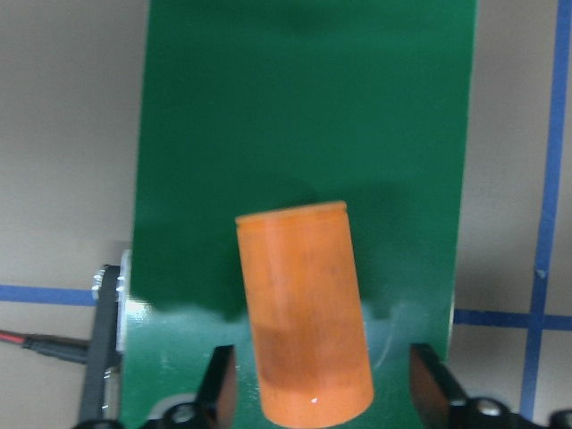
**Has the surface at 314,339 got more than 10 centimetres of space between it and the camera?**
yes

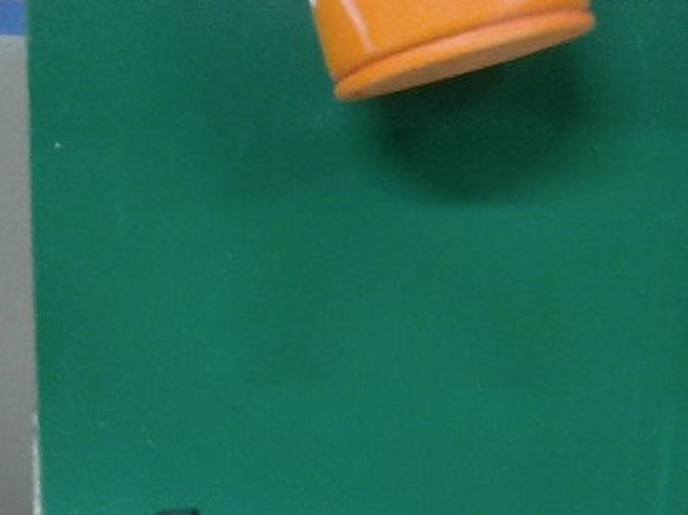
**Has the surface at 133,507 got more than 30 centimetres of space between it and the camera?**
no

